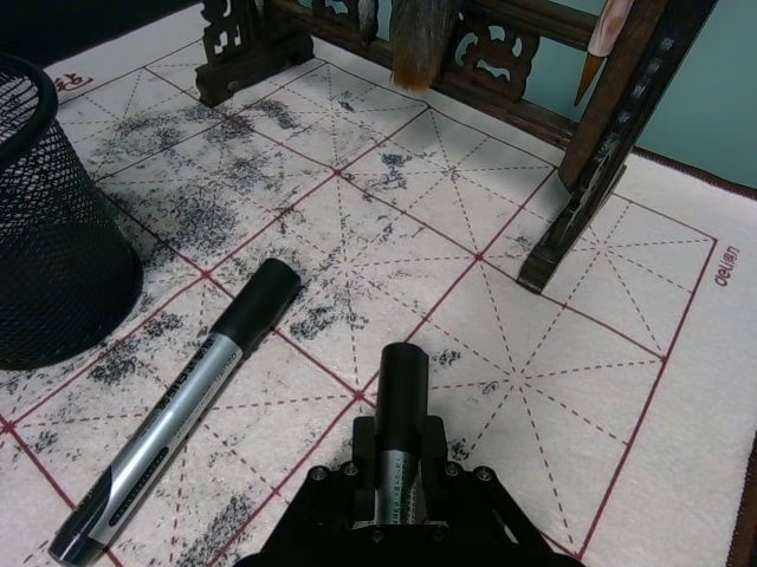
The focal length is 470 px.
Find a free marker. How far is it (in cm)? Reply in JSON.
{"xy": [191, 414], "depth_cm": 18.1}
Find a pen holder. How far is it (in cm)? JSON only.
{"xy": [47, 236], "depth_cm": 16.8}
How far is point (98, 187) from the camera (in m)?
0.269
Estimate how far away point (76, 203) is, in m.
0.178
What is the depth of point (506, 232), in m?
0.260
